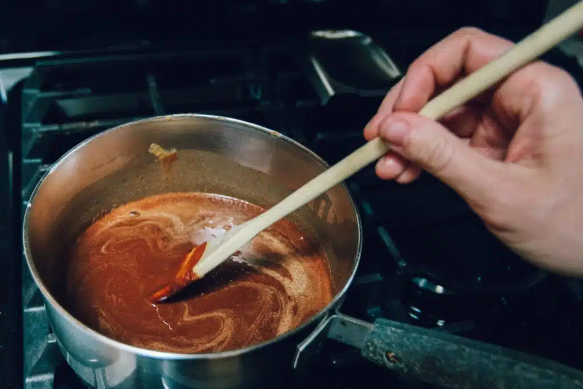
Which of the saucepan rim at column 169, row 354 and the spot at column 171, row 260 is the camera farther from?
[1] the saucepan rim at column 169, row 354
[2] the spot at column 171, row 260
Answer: 2
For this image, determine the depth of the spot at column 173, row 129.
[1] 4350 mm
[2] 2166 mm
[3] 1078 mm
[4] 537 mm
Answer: 4
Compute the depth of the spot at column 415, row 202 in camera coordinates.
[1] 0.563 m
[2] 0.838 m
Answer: 1
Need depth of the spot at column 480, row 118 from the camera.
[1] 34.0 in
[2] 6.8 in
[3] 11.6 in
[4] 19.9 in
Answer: 4
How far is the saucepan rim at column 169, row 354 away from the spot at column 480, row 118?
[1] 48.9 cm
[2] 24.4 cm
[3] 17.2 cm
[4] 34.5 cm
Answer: 2
